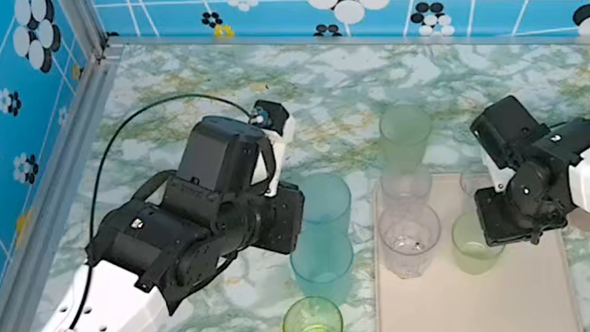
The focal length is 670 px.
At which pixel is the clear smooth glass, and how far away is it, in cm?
(409, 231), 95.7 cm
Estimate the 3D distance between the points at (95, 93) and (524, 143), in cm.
80.4
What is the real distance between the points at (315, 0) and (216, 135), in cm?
67.3
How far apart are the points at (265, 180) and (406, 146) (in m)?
0.41
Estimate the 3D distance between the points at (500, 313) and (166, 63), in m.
0.71
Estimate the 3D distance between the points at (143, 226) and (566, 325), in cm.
62.2
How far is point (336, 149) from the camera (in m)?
1.08
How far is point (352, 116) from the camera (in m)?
1.13
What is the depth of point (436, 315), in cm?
90.7
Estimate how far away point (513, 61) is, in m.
1.20
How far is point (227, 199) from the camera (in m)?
0.59
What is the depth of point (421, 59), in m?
1.21
